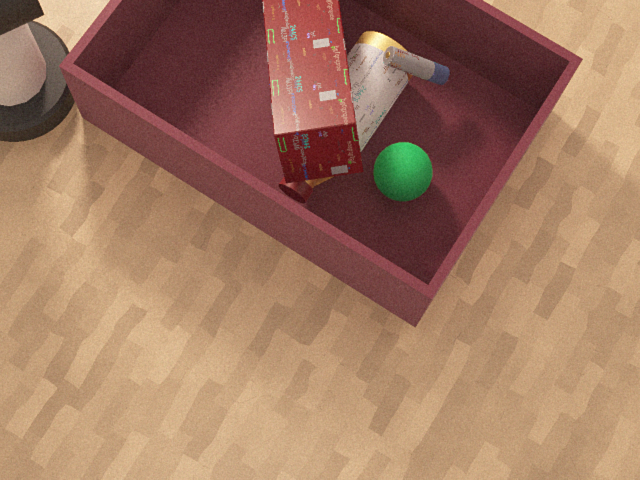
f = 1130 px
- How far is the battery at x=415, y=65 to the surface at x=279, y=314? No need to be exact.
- About 0.26 m apart.
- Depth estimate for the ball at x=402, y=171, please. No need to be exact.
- I'd estimate 1.04 m.
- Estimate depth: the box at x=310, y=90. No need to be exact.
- Around 0.97 m.
